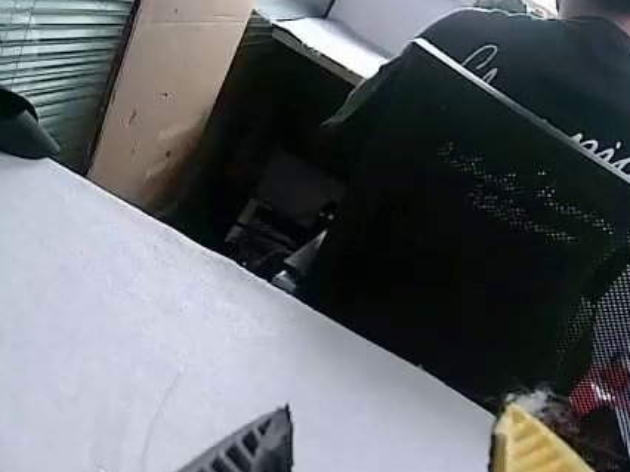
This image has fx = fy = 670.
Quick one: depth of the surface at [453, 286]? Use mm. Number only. 765
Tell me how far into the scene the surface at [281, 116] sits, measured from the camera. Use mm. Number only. 2059
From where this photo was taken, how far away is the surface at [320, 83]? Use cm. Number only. 198
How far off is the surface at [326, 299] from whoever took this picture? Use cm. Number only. 83
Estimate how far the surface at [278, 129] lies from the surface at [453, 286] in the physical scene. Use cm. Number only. 139
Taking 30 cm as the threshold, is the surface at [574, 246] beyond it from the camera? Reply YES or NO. YES
